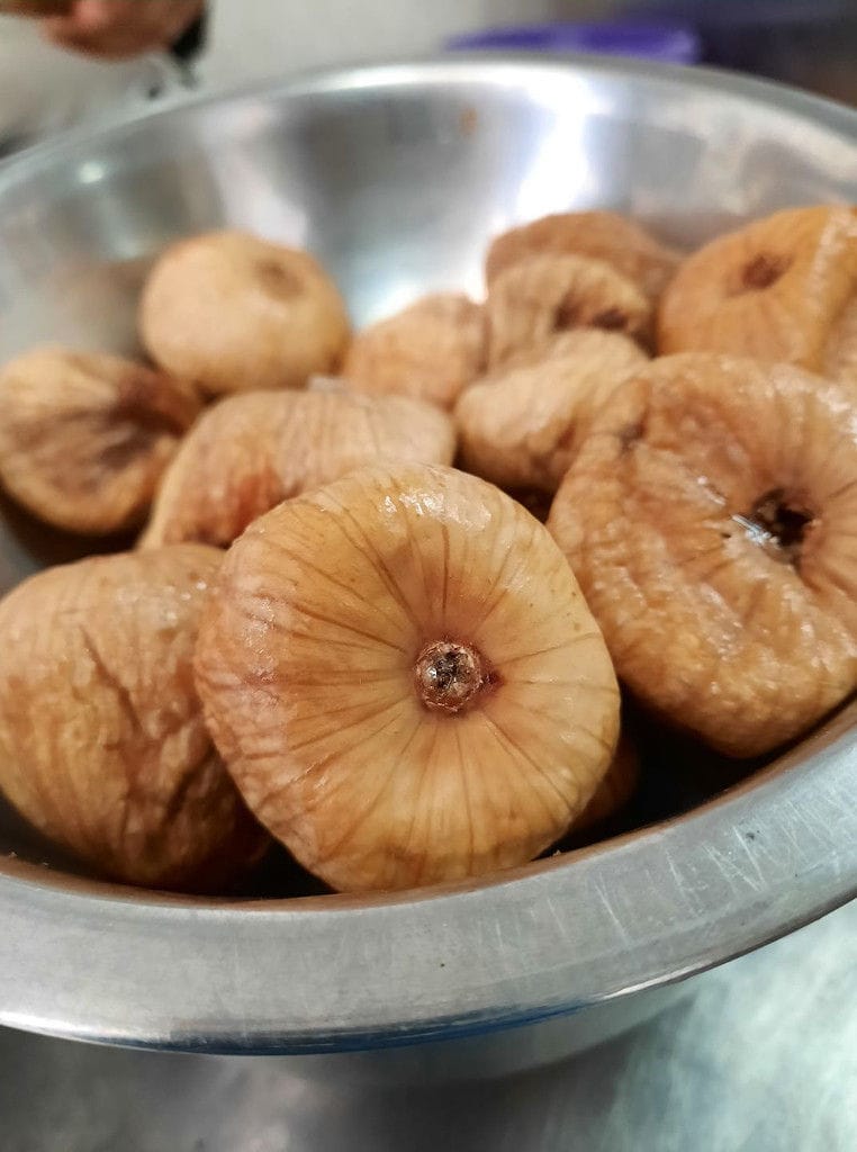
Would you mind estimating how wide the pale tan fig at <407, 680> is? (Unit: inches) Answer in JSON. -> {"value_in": 1.9}
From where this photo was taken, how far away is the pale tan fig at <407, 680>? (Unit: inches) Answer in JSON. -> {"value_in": 6.2}
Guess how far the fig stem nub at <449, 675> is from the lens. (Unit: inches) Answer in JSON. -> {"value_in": 6.1}
